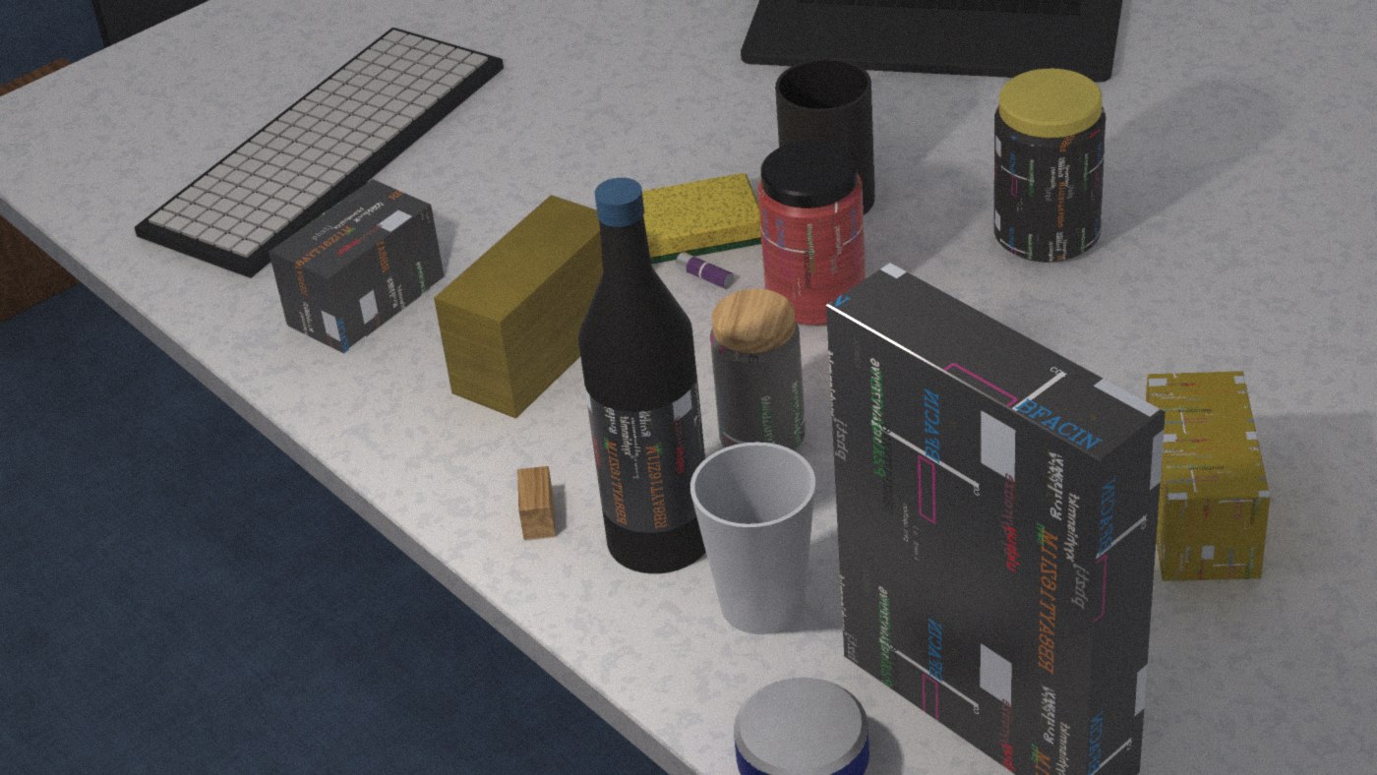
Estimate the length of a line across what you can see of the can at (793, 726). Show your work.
Real span ≈ 8.4 cm
Edges: (734, 726), (868, 726)
Span in the image = 868 - 734 = 134 px
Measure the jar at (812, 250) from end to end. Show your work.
Real span ≈ 14.4 cm
Edges: (808, 140), (815, 324)
Span in the image = sqrt((815 - 808)^2 + (324 - 140)^2) = 184 px
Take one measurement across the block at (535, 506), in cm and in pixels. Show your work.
Real span ≈ 5.1 cm
Edges: (534, 468), (537, 537)
Span in the image = sqrt((537 - 534)^2 + (537 - 468)^2) = 69 px
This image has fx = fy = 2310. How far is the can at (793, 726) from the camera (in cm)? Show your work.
Distance from the camera = focal length * real span / span in the image = 2310 * 8.4 / 134 = 144.8 cm
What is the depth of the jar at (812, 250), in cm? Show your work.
Distance from the camera = focal length * real span / span in the image = 2310 * 14.4 / 184 = 180.8 cm
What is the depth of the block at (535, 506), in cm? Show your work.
Distance from the camera = focal length * real span / span in the image = 2310 * 5.1 / 69 = 170.7 cm
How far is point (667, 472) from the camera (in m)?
1.56
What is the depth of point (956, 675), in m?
1.45
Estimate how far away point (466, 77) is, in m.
2.11
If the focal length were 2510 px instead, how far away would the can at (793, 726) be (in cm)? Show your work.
Distance from the camera = focal length * real span / span in the image = 2510 * 8.4 / 134 = 157.3 cm
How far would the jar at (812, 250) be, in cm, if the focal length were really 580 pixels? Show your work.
Distance from the camera = focal length * real span / span in the image = 580 * 14.4 / 184 = 45.4 cm
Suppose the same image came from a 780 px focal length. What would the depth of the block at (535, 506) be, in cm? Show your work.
Distance from the camera = focal length * real span / span in the image = 780 * 5.1 / 69 = 57.7 cm
